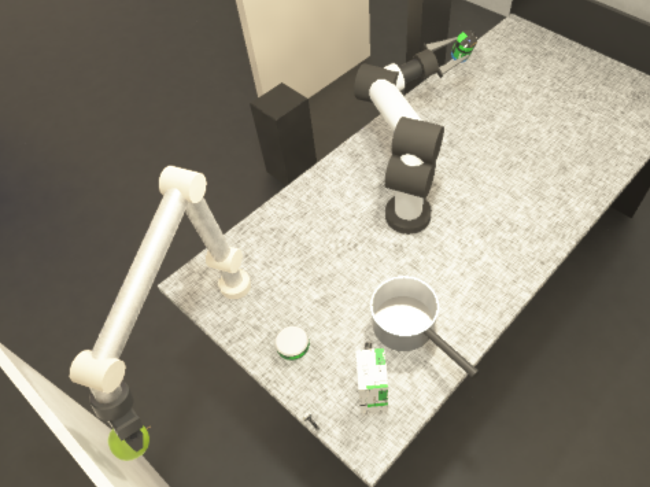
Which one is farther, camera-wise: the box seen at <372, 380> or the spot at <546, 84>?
The spot at <546, 84>.

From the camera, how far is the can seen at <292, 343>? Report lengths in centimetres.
About 140 cm.

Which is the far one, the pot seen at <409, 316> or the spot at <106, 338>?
The pot seen at <409, 316>.

